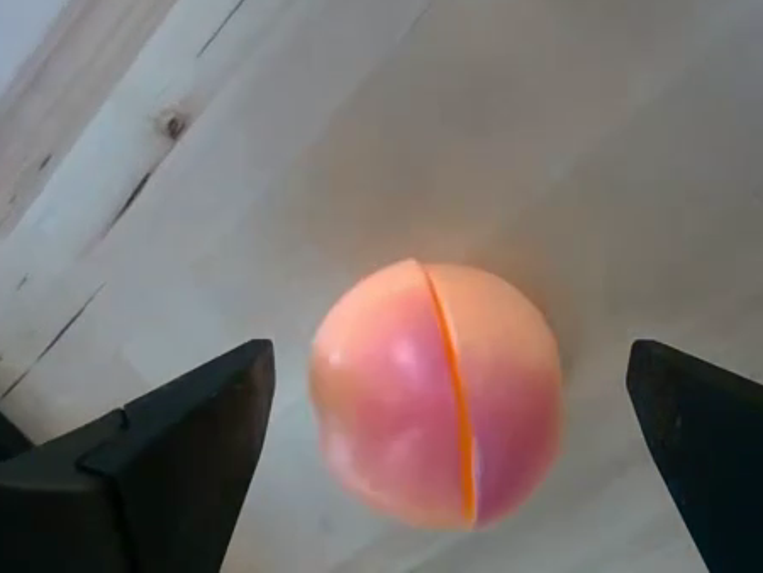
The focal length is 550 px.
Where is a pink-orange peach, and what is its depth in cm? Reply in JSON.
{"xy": [436, 392], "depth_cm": 9.6}
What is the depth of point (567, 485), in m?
0.15
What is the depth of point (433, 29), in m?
0.12
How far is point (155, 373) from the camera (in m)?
0.16
